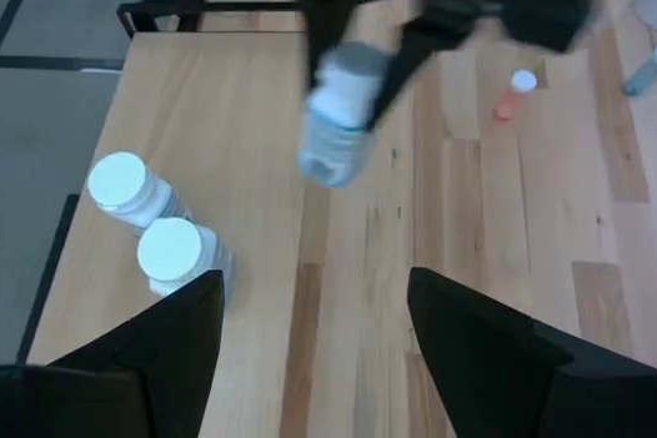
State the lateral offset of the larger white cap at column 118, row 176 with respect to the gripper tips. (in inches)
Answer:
4.4 inches left.
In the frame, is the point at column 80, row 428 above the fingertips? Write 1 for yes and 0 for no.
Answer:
0.
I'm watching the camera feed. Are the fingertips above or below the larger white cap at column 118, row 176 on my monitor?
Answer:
Below.
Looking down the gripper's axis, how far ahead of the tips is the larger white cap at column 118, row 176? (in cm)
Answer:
15.0 centimeters.
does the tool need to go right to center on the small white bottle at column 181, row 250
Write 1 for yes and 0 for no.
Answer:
0
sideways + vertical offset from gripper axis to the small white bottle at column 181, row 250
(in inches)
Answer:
2.6 inches left, then 1.7 inches down.
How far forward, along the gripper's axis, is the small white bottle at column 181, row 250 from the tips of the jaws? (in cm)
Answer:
11.7 centimeters.
